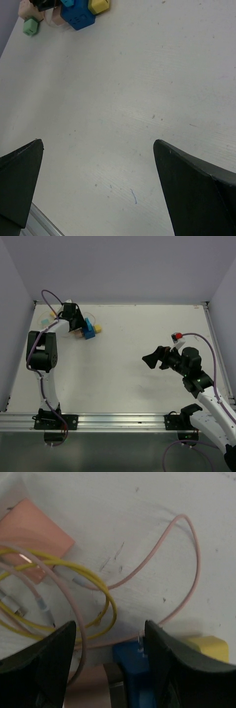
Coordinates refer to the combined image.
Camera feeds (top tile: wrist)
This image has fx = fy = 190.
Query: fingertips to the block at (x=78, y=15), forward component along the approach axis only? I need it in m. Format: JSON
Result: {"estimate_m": 0.399}
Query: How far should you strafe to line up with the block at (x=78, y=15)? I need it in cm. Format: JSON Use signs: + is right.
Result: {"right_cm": -4.9}
